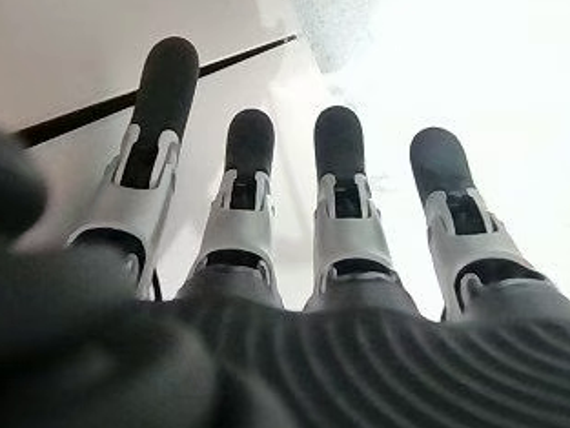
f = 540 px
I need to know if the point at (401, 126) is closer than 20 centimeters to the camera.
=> No.
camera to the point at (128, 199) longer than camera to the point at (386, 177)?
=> No.
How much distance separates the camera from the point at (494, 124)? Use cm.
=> 59.3 centimeters.
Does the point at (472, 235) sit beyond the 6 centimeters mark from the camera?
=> Yes.
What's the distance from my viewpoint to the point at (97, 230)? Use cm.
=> 9.6 centimeters.
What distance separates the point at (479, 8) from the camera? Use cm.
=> 55.5 centimeters.
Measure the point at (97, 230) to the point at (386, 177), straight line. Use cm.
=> 55.0 centimeters.
